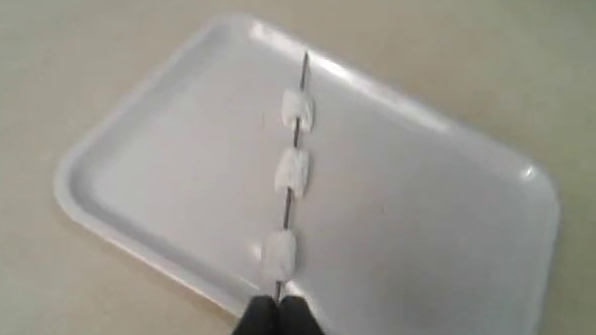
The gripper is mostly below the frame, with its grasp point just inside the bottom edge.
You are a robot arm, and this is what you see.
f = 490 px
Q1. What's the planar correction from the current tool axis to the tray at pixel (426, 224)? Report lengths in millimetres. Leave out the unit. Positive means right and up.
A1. (+90, -46)

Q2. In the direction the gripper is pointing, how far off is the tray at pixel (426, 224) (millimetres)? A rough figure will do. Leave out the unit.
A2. 171

